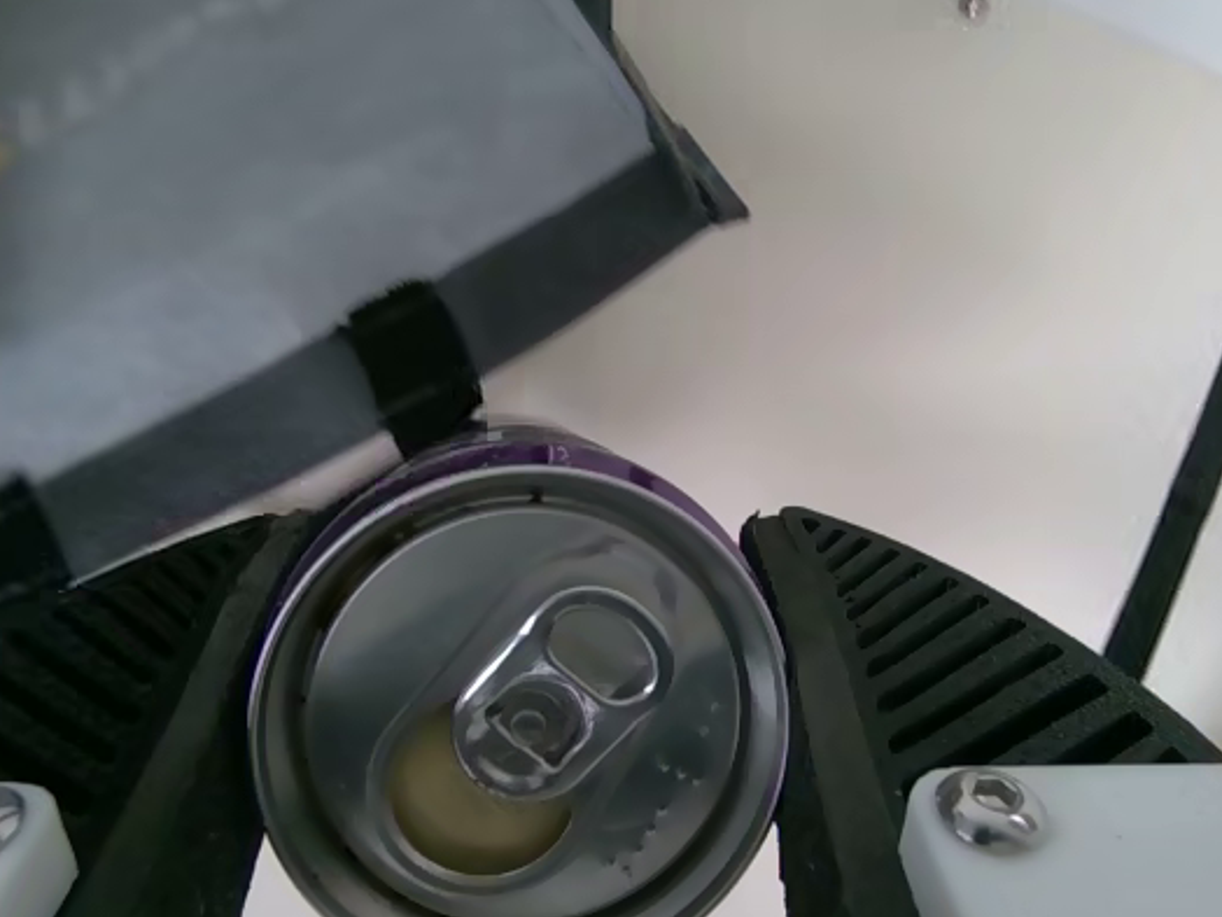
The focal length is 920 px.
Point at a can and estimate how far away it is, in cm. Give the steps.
Pixel: (518, 712)
Opposite edges: (277, 615), (771, 818)
Size in the image = sqrt((771 - 277)^2 + (818 - 615)^2) = 534 px
Physical size ≈ 5.5 cm
Distance from the camera = focal length * physical size / size in the image = 920 * 5.5 / 534 = 9.5 cm
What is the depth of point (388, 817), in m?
0.093
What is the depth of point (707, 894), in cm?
9.6
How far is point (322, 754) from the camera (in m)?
0.093
